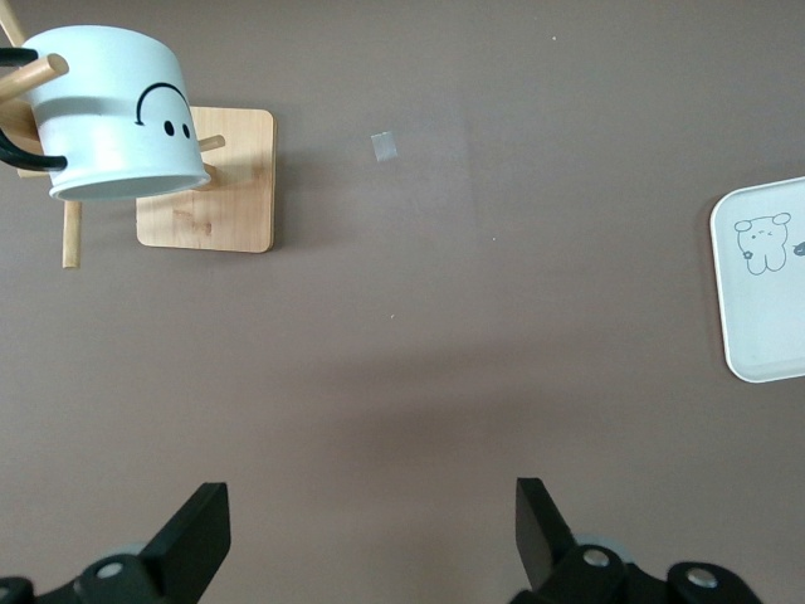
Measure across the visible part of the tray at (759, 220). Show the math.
Real size ≈ 21.8 cm
Edges: (757, 186), (757, 381)
Apparent size = 381 − 186 = 195 px
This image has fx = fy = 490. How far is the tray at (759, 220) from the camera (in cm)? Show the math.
Depth = focal length × real size / apparent size = 490 × 21.8 / 195 = 54.8 cm
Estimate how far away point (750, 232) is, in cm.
53.2
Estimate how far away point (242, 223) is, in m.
0.564
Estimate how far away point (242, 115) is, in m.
0.549
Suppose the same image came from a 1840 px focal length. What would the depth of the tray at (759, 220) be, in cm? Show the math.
Depth = focal length × real size / apparent size = 1840 × 21.8 / 195 = 205.7 cm
